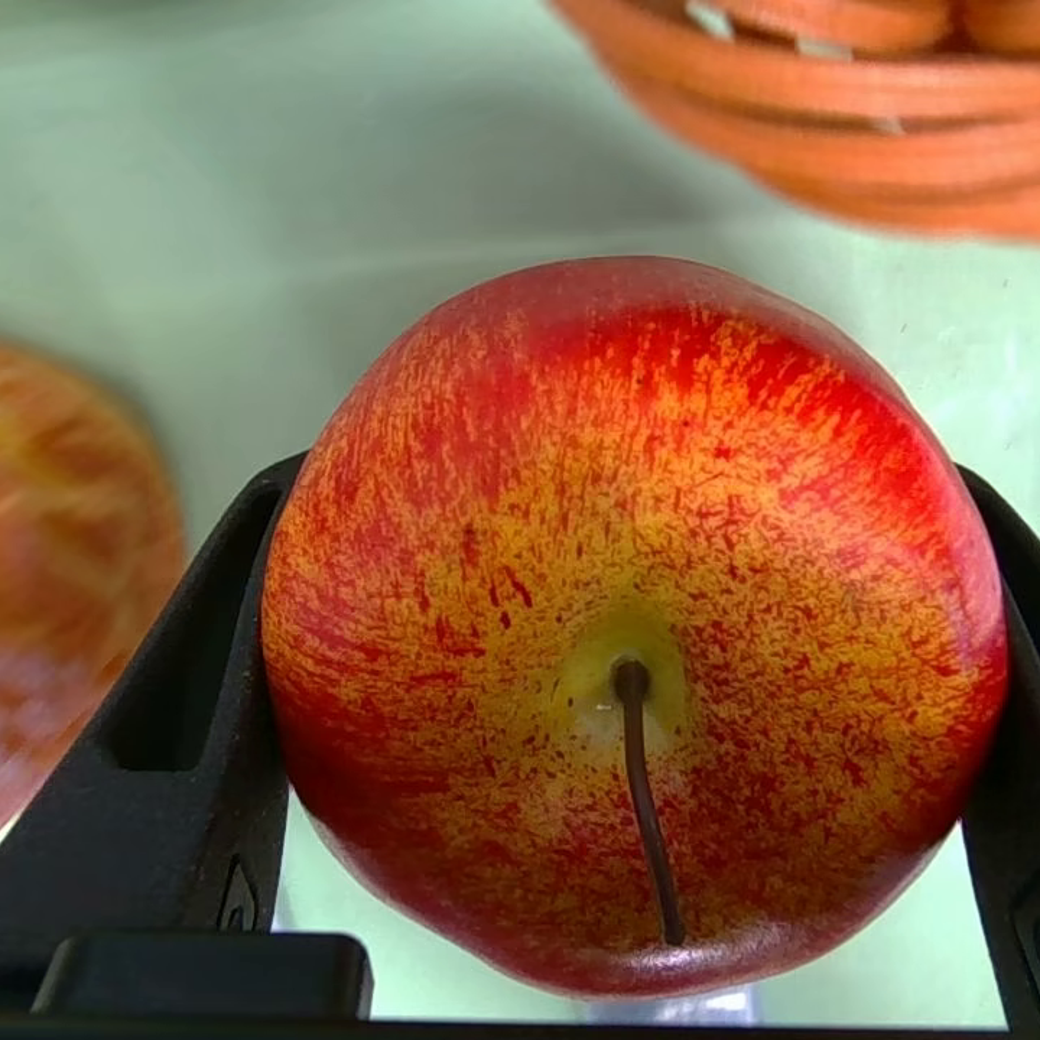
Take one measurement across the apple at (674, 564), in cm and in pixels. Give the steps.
Physical size ≈ 7.1 cm
Endpoints: (451, 938), (822, 319)
Apparent size = √((822 - 451)² + (938 - 319)²) = 722 px
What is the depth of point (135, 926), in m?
0.069
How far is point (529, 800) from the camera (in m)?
0.089
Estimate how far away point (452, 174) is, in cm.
14.0
